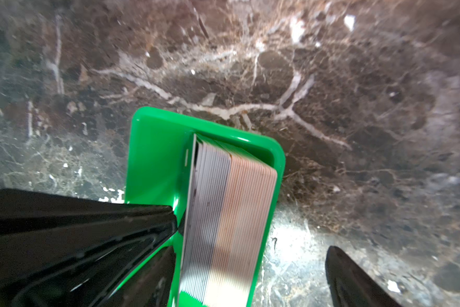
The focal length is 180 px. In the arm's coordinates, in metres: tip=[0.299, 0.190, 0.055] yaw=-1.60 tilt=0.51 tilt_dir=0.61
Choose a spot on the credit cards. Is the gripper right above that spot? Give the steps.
Credit cards: at (230, 210)
Where the gripper would land: (247, 256)
Gap right in the image ≈ -0.008 m
Gap up in the image ≈ 0.024 m
Image right, in the arm's axes = (cos(yaw), sin(yaw)) = (cos(-1.60), sin(-1.60)) = (-0.029, -1.000)
Image up, in the arm's axes = (-sin(yaw), cos(yaw)) = (1.000, -0.029)
Move = gap right × image right + gap up × image up = -0.008 × (-0.029, -1.000) + 0.024 × (1.000, -0.029) = (0.024, 0.007) m
Goal = tip + move = (0.299, 0.190) + (0.024, 0.007) = (0.323, 0.197) m
Length of the move = √(0.024² + 0.007²) = 0.025 m
Lined up (within 0.02 m)? 0.025 ≥ 0.02, so no
